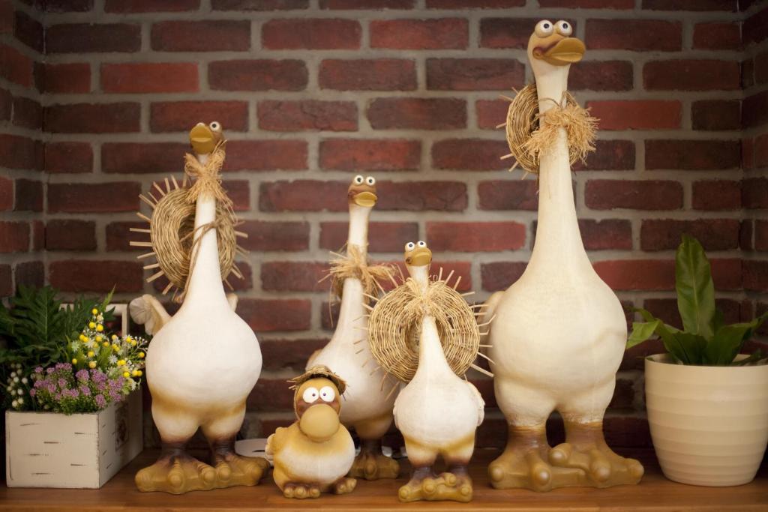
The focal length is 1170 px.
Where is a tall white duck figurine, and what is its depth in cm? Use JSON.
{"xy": [556, 323], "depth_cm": 197.3}
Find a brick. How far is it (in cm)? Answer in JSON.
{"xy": [370, 154], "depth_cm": 232.1}
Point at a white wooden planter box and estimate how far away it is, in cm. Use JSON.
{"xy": [71, 446], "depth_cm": 199.6}
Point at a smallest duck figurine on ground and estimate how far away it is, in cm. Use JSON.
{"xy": [313, 439], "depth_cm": 189.4}
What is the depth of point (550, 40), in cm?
198.0
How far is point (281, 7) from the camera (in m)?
2.327
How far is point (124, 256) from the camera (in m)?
2.335
